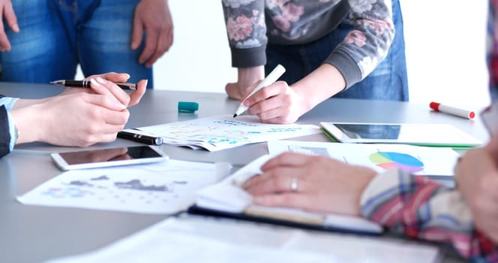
Query: closer to camera: the black pen seen at column 88, row 84 or the paper document seen at column 127, row 188?
Result: The paper document.
Query: Depth to the white tablet computer, please.
Result: 4.7 feet.
Query: What does the black pen seen at column 88, row 84 measure lengthwise?
Result: 0.4 feet.
Query: If you measured the white tablet computer with a tape, what would you get along its longest side?
Result: 0.8 feet.
Query: What is the real-world size of the white smartphone at its longest?
Result: 0.5 feet.
